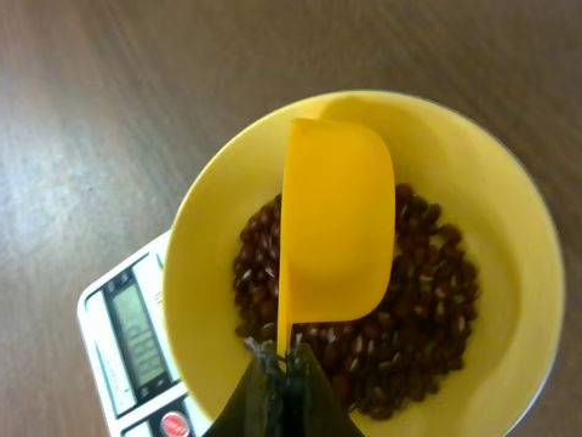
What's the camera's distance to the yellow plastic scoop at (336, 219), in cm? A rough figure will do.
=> 11
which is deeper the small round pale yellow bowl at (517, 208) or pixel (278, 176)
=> pixel (278, 176)
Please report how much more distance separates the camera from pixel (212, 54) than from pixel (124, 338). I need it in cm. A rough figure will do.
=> 6
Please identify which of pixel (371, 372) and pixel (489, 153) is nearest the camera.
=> pixel (489, 153)
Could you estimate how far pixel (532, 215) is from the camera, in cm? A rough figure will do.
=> 11
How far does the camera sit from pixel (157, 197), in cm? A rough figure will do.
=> 25
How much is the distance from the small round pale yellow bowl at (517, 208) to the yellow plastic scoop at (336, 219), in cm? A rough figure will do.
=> 5
